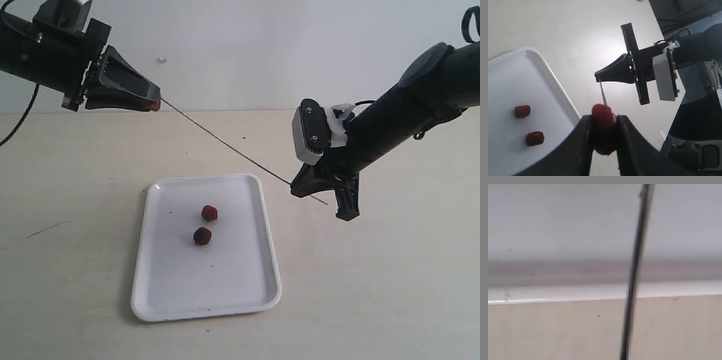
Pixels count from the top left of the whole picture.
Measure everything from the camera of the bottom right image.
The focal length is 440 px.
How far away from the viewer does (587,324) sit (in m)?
0.190

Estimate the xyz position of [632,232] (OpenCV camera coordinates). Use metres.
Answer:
(0.013, -0.018, 0.203)

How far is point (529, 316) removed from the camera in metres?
0.186

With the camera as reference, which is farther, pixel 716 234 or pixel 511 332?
pixel 716 234

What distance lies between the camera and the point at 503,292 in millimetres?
178

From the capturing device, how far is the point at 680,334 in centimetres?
19.6

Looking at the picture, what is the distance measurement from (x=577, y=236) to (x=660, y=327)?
5.5 centimetres

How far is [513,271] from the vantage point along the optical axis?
0.187 m

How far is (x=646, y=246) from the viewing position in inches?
7.96

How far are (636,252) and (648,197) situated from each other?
2.8cm

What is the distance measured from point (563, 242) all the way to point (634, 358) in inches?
2.33

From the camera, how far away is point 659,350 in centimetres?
19.3

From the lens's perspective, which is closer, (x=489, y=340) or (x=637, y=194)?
(x=489, y=340)

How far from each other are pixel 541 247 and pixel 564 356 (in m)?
0.048

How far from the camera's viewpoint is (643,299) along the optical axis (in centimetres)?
19.7

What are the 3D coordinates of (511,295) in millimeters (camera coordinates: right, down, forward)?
(-37, 9, 178)

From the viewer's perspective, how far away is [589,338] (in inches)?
7.41

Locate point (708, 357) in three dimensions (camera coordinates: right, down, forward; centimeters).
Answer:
(4.6, 3.8, 19.6)

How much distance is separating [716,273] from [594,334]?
63mm

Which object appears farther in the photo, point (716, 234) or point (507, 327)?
point (716, 234)

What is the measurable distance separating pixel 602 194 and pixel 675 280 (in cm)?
5.2
